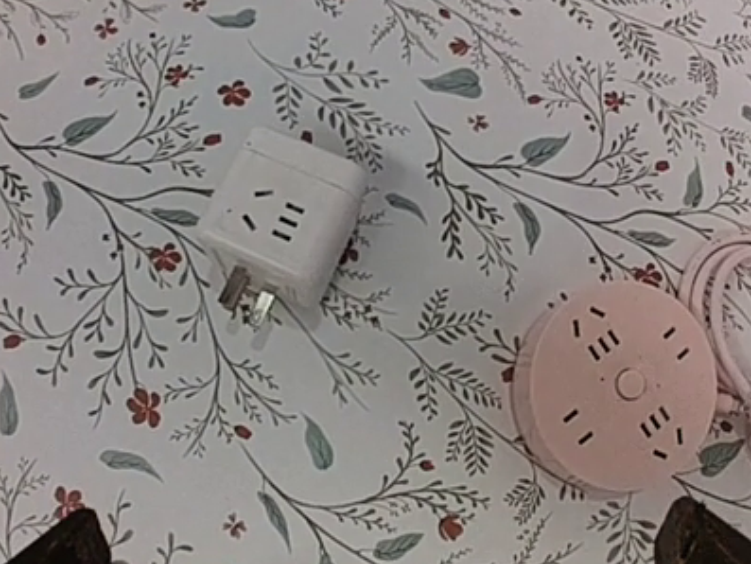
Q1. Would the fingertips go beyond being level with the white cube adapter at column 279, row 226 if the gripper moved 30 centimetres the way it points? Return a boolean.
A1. True

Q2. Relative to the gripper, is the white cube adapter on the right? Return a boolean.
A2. False

